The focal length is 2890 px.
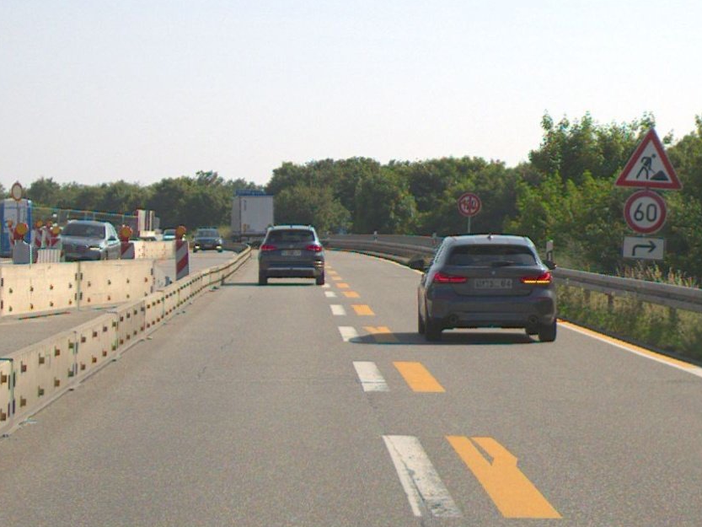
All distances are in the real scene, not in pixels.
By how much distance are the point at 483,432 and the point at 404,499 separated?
502cm

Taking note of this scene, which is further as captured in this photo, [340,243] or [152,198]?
[340,243]

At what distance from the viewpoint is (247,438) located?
20.0 meters

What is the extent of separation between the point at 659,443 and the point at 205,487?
187 inches

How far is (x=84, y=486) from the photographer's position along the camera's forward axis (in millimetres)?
16295

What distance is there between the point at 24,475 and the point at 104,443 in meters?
2.43

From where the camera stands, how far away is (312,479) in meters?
17.0

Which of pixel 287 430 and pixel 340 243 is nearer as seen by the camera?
pixel 287 430

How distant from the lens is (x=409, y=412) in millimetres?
23206

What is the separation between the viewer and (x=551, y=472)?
17.7 m

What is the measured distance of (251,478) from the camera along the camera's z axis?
666 inches

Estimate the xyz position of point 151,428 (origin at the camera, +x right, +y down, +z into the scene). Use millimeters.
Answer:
(-1441, 1185, 20810)

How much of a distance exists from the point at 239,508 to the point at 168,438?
4971mm

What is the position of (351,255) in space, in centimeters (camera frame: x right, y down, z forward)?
(1, -20, 7605)

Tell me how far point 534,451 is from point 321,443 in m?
1.47

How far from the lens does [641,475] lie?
1755 cm

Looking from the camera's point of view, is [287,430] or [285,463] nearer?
[285,463]

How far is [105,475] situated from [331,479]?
1.34 meters

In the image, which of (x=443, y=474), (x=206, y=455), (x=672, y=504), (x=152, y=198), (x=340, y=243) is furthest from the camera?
(x=340, y=243)

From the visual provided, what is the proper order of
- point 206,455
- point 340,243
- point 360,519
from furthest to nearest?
point 340,243
point 206,455
point 360,519

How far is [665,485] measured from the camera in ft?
55.5

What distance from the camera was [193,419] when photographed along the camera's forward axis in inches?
865

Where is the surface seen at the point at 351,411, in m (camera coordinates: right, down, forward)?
(0.01, 1.19, 23.28)
